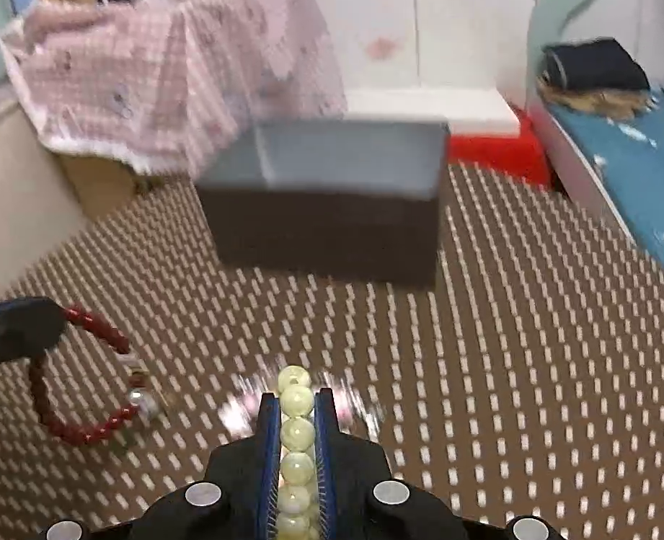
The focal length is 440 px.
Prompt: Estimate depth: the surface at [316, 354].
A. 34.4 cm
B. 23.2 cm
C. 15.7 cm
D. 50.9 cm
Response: B

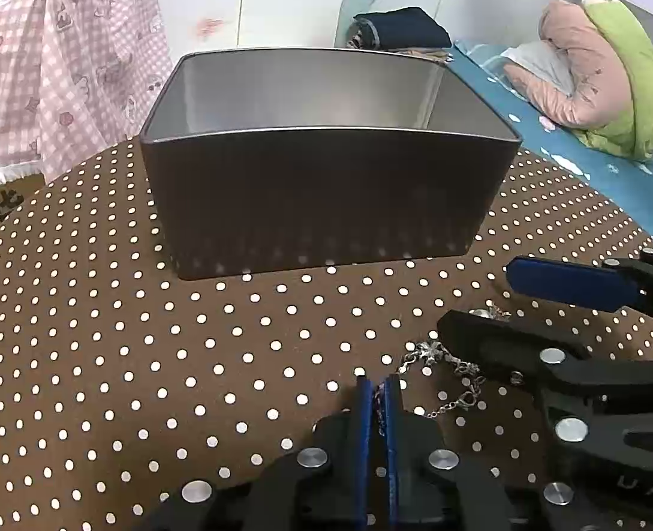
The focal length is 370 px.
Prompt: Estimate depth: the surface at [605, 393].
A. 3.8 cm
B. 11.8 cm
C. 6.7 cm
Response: C

